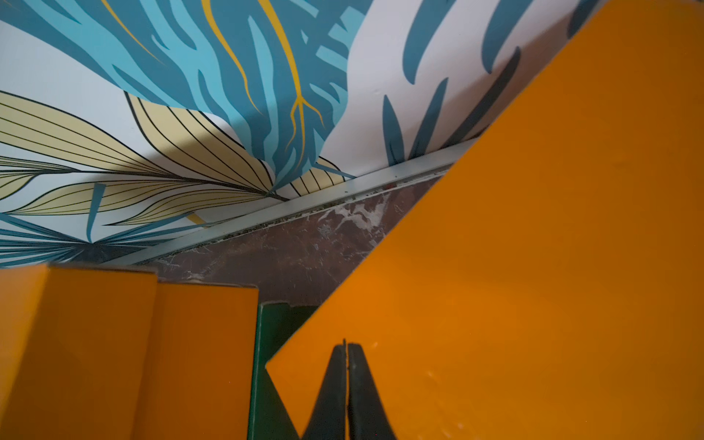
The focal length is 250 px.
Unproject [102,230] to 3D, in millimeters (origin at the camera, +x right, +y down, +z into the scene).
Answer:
(-388, 21, 394)

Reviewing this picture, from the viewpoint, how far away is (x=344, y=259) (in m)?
0.30

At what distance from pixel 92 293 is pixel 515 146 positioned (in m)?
0.23

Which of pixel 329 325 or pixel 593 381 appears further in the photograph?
pixel 329 325

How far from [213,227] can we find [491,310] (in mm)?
424

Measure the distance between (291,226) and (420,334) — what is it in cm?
24.0

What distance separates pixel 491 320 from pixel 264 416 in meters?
0.17

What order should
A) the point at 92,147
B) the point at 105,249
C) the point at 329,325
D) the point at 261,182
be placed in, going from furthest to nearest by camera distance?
the point at 105,249
the point at 261,182
the point at 92,147
the point at 329,325

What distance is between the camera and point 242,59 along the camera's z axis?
0.19 metres

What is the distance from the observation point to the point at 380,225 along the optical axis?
11.77 inches

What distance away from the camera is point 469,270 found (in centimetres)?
14.6

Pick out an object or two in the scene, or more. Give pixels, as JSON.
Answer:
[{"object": "green box", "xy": [274, 343]}]

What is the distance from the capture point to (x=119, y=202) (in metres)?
0.33

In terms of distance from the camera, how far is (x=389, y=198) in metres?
0.30

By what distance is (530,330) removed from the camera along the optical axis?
0.13m

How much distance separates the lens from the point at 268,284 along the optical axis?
33.6 centimetres

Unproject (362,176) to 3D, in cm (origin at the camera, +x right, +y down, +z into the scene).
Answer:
(2.4, -5.3, 34.7)

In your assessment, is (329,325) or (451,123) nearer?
(329,325)
